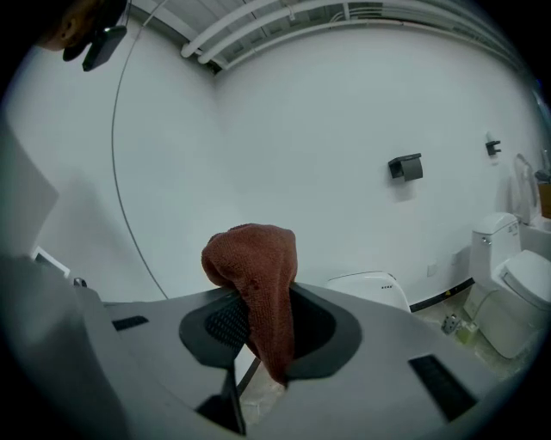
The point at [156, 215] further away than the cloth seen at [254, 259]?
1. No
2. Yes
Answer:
2
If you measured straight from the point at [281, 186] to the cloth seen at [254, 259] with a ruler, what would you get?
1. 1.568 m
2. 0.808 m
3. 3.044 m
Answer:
2
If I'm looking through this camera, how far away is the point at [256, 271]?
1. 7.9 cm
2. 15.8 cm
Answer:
1
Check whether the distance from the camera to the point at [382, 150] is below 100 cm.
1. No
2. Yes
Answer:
2
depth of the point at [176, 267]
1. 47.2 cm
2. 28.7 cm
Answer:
1
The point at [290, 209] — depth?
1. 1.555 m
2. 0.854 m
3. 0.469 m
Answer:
2
